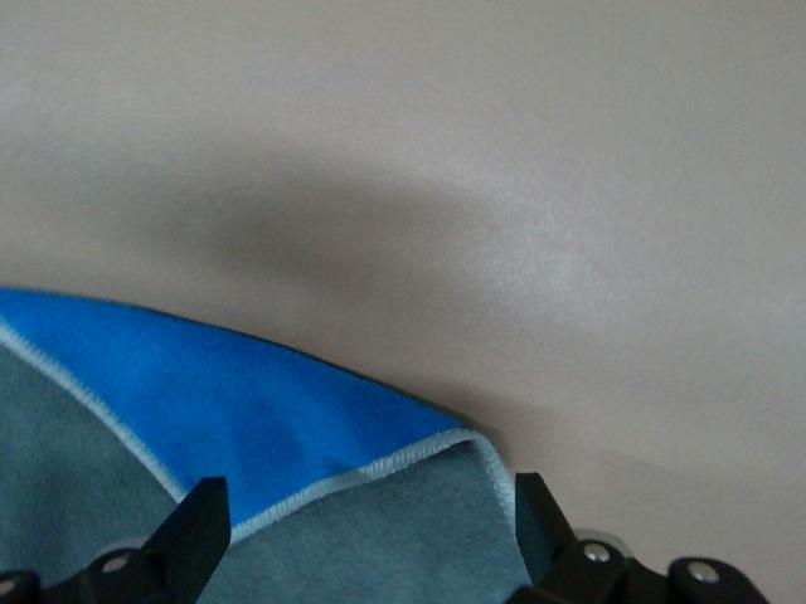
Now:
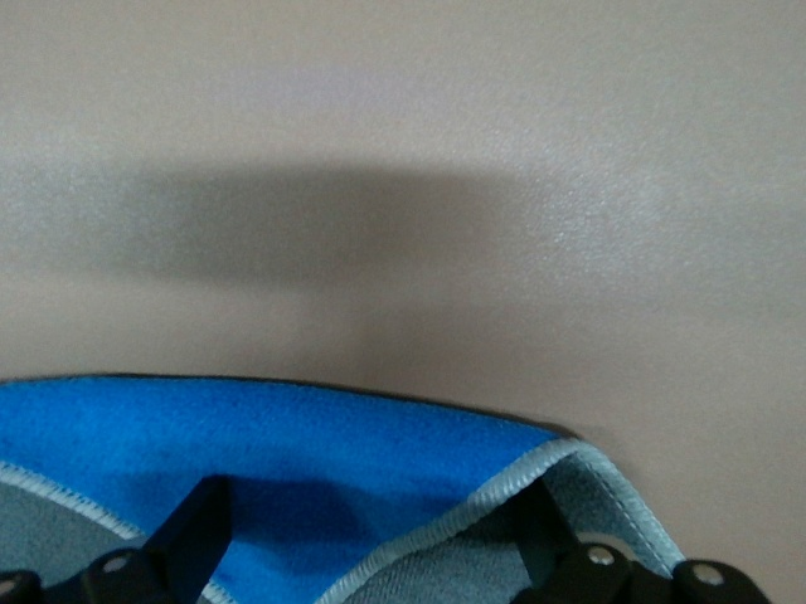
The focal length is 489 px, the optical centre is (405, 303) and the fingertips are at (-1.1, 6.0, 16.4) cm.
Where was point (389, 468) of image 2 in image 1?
[340, 423]
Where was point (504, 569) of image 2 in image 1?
[403, 520]
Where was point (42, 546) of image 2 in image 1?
[47, 430]
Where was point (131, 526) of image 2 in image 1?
[127, 428]
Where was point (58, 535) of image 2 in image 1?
[64, 424]
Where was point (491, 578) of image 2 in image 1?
[392, 524]
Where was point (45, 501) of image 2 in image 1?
[64, 392]
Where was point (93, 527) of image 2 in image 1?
[94, 423]
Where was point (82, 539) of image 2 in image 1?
[83, 431]
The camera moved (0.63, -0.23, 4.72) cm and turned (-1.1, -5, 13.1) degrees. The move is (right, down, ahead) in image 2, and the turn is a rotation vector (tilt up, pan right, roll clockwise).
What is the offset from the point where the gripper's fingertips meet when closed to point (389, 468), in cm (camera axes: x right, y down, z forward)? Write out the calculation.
Same point in image 1: (340, 423)
Lens distortion: small
Corrected for the turn = (340, 423) rotated by (1.1, 5, -13.1) degrees = (410, 419)
Parallax in y = 419 - 468 = -49 px
Pixels from centre = 419 - 303 = 116 px
Depth = (focal length · move down - pixels from centre · move ahead) / parallax = (489 · (-0.23) - 116 · 4.72) / (-49) = (-112.47 - 547.52) / (-49) = -659.99 / (-49) = 13.5 cm
Right of the camera = (x - centre x) · depth / focal length = (389 - 405) · 13.5 / 489 = -0.4 cm
Down from the camera = (y - centre y) · depth / focal length = (468 - 303) · 13.5 / 489 = 4.6 cm
Offset = (right, down, depth) - fingertips = (-0.4, 4.6, 13.5) - (-1.1, 6.0, 16.4) = (0.7, -1.4, -2.9) cm
Between the fingers? maybe
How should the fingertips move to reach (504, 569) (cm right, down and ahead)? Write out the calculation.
Same point in image 1: (403, 520)
Lens distortion: small
Corrected for the turn = (403, 520) rotated by (1.1, 5, -13.1) degrees = (493, 501)
Parallax in y = 501 - 569 = -68 px
Pixels from centre = 501 - 303 = 198 px
Depth = (focal length · move down - pixels from centre · move ahead) / parallax = (489 · (-0.23) - 198 · 4.72) / (-68) = (-112.47 - 934.56) / (-68) = -1047.03 / (-68) = 15.4 cm
Right of the camera = (x - centre x) · depth / focal length = (504 - 405) · 15.4 / 489 = 3.1 cm
Down from the camera = (y - centre y) · depth / focal length = (569 - 303) · 15.4 / 489 = 8.4 cm
Offset = (right, down, depth) - fingertips = (3.1, 8.4, 15.4) - (-1.1, 6.0, 16.4) = (4.2, 2.4, -1.0) cm
Between the fingers? no
